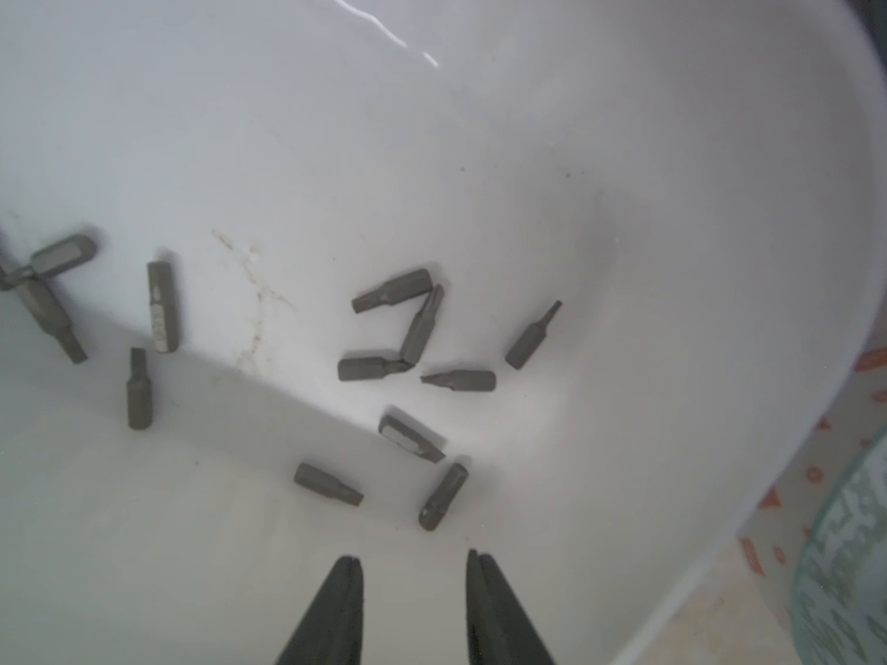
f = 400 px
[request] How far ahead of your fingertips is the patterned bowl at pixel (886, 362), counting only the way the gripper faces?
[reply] 32 millimeters
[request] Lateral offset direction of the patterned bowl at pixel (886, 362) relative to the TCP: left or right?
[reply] right
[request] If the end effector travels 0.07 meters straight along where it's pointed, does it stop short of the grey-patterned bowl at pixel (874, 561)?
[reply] no
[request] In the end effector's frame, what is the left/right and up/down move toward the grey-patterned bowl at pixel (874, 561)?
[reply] 169 millimeters right and 53 millimeters down
